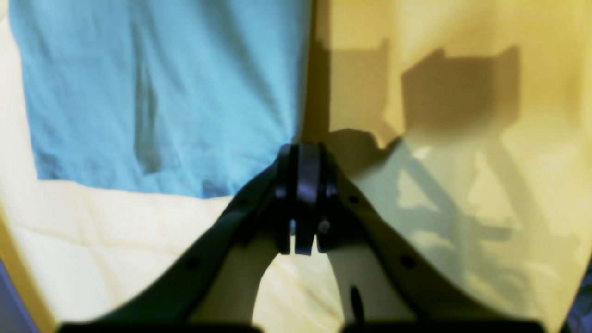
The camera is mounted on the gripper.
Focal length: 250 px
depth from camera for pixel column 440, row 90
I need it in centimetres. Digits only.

11.9

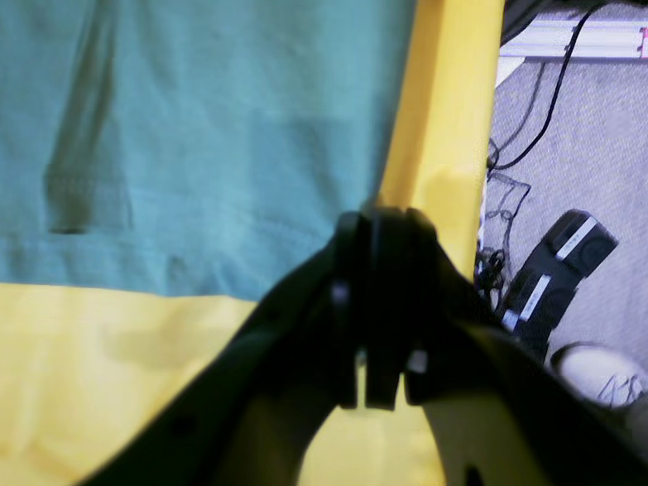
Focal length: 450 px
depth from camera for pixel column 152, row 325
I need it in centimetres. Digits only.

19.7

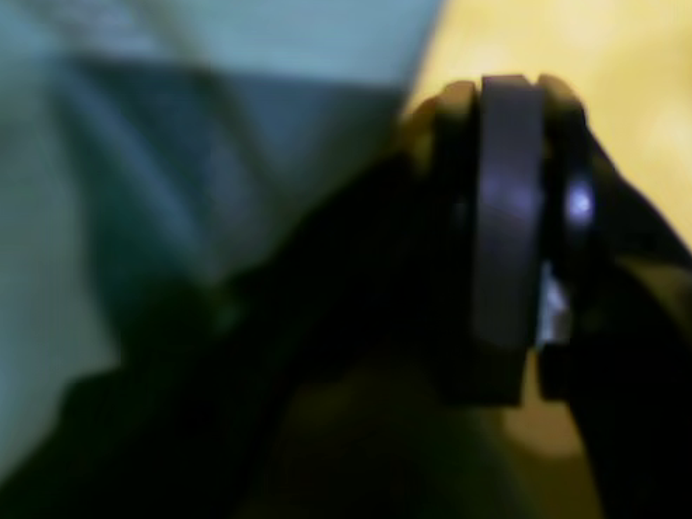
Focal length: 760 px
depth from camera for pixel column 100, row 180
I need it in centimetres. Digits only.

10.4

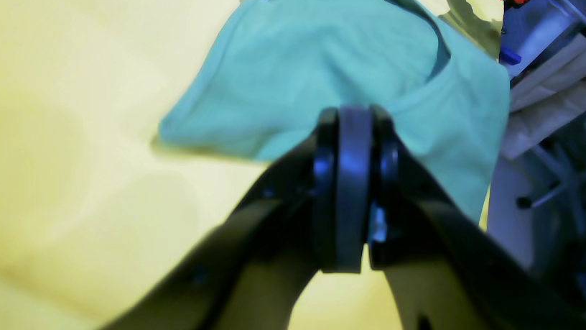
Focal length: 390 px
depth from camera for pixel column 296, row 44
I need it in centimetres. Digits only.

25.7

